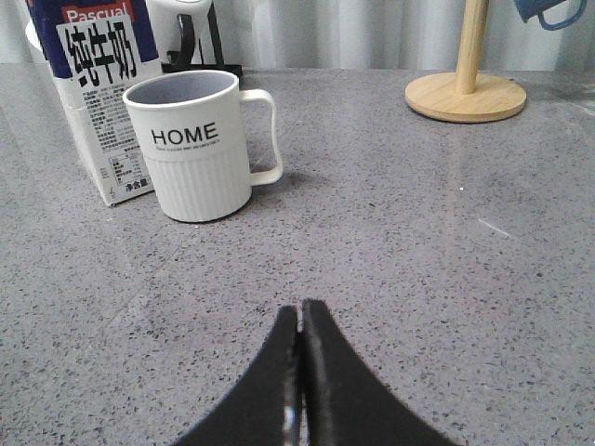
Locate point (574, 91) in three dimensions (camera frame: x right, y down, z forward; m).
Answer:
(0.307, -0.137, 0.518)

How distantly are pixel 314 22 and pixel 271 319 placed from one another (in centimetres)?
55.7

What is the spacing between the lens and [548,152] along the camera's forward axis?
39.8 cm

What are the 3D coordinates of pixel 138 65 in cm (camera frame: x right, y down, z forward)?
(-12.3, -11.2, 34.8)

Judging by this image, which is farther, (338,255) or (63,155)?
(63,155)

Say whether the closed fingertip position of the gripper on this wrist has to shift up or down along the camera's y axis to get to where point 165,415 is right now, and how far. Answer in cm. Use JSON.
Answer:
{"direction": "down", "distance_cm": 6.1}

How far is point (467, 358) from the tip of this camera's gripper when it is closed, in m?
0.138

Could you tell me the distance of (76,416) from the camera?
8.37 inches

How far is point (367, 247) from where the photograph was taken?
0.997ft

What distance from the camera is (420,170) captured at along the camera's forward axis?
39.1 cm

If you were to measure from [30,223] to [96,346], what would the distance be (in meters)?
0.171

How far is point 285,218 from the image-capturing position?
1.122 ft

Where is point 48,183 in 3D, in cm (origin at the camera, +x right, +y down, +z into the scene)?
(-23.5, -2.8, 42.7)

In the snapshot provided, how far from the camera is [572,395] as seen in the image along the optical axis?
202mm

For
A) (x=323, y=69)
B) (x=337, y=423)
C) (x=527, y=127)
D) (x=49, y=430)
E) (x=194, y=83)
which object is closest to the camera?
(x=337, y=423)

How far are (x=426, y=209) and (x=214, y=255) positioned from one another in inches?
6.21

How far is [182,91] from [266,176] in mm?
92

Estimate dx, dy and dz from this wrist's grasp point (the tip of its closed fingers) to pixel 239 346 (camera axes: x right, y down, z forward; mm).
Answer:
(-33, 38, 123)

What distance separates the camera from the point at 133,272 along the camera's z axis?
301 millimetres

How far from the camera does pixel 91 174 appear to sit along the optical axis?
0.391 metres

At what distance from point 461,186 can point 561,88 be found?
0.267 metres

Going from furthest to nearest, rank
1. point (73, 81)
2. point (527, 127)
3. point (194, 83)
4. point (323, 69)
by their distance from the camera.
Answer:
point (323, 69) > point (527, 127) > point (194, 83) > point (73, 81)

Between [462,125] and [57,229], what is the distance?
38.1 cm

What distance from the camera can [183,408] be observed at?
0.212 meters

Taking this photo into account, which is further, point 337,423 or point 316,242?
point 316,242

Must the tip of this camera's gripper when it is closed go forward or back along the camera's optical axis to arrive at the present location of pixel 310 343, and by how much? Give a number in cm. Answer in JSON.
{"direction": "back", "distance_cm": 2.5}

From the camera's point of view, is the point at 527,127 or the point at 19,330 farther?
the point at 527,127
